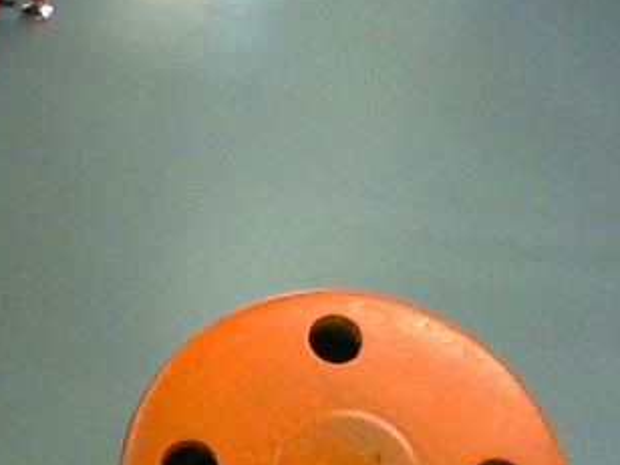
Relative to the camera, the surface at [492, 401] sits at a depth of 0.077 m.
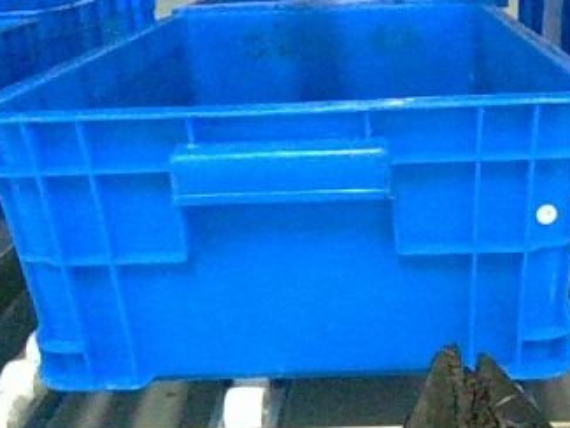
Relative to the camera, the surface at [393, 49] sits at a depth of 0.727 m.
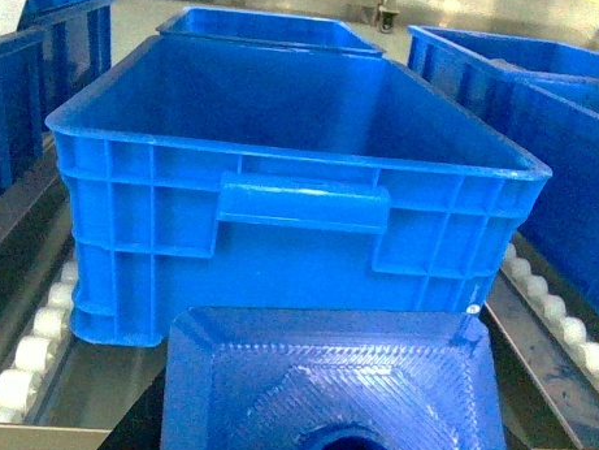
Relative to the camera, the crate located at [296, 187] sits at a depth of 0.312 m.
